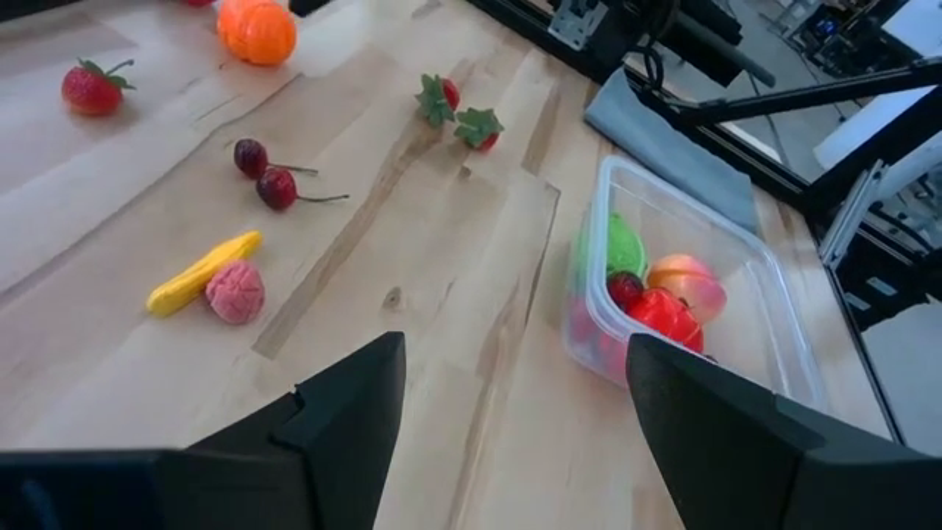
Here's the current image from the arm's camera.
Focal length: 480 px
If the red fruit located at 250,153 were turned to face the large red strawberry located at 93,87, would it be facing to the left or right in the photo?
(A) left (B) right
A
If someone meant to list the red fruit located at 250,153 and the large red strawberry located at 93,87 from left to right but mistakenly went right to left, which would they name first, the red fruit located at 250,153 or the large red strawberry located at 93,87?
(A) the red fruit (B) the large red strawberry
A
